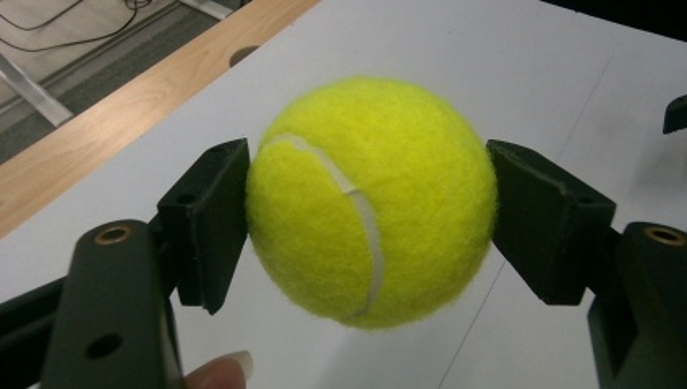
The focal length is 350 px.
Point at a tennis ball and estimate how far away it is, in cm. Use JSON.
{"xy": [370, 187], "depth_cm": 7.9}
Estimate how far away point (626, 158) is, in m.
0.281
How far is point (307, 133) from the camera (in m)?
0.087
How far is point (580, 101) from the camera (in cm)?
31.6
